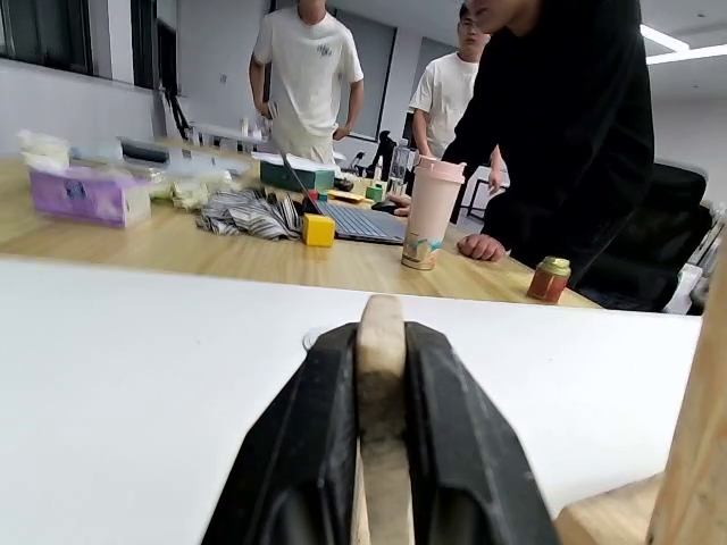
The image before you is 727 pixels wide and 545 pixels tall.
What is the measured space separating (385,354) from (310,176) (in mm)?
933

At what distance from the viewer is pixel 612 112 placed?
0.668 meters

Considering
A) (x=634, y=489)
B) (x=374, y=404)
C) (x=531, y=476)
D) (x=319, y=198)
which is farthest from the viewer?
(x=319, y=198)

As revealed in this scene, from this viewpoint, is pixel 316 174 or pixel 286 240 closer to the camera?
pixel 286 240

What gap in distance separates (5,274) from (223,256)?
0.658ft

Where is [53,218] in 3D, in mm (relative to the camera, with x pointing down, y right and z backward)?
(-104, -410, -439)

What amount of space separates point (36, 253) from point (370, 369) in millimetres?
448

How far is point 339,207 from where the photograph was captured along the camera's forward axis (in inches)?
33.93

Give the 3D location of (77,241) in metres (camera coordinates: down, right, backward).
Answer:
(-0.067, -0.342, -0.397)

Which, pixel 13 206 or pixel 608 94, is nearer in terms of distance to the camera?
pixel 13 206

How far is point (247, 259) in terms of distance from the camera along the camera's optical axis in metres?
0.449

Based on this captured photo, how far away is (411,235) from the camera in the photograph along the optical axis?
1.852ft

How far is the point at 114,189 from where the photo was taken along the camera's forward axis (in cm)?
46.0

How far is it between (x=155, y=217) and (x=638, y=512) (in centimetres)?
62.3

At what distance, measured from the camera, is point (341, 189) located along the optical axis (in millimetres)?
1110

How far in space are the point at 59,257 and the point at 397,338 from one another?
1.420 ft

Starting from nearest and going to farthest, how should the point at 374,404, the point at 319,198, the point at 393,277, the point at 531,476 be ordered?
the point at 531,476 < the point at 374,404 < the point at 393,277 < the point at 319,198

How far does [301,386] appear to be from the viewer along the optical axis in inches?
2.67

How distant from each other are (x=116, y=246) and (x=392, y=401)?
0.460 m

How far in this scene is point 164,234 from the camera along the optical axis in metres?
0.470

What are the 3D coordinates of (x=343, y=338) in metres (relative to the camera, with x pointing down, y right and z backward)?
(0.010, -0.007, -0.084)

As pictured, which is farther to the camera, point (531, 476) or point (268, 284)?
point (268, 284)

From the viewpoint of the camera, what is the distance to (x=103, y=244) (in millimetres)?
404
